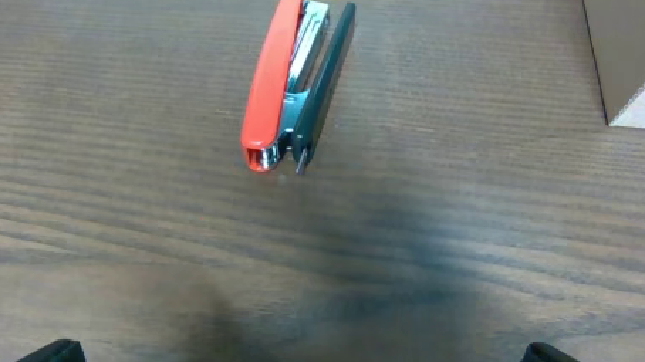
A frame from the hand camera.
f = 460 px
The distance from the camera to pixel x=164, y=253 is 7.4in.
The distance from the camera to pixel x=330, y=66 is 9.0in.
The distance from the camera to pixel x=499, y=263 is 7.4in.
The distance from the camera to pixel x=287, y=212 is 7.8in.
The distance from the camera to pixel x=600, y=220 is 7.7in.
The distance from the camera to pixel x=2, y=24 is 10.3in.
